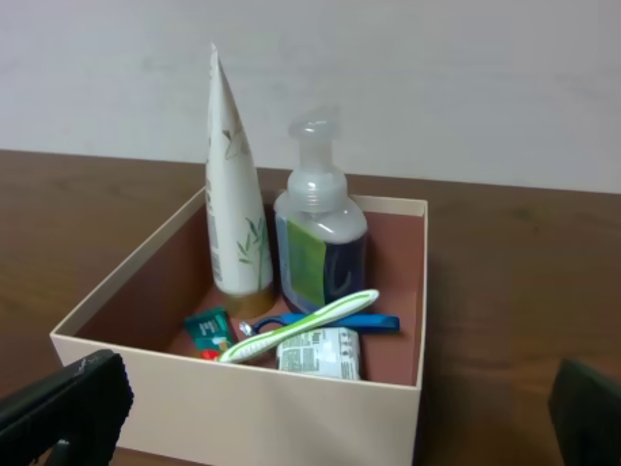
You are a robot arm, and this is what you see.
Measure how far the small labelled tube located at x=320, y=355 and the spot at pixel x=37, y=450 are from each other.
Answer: 22.9 cm.
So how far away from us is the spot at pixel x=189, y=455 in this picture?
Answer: 24.7 cm.
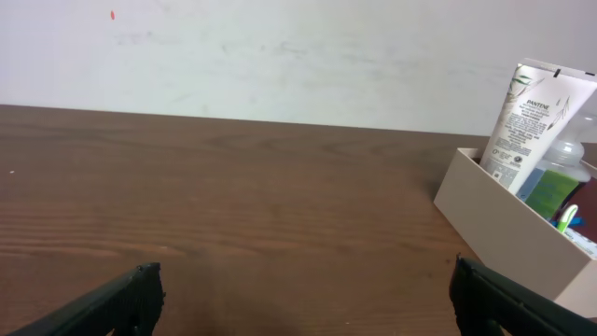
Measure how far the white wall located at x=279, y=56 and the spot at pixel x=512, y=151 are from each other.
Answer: 39.5 cm.
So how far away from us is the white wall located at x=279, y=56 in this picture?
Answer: 55.1 cm.
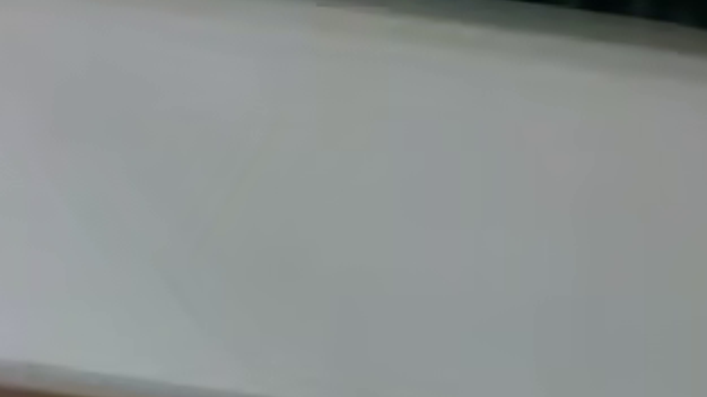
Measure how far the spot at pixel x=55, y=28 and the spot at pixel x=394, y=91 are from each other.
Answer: 25.9 cm.
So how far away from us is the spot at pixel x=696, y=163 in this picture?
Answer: 54.0 cm.
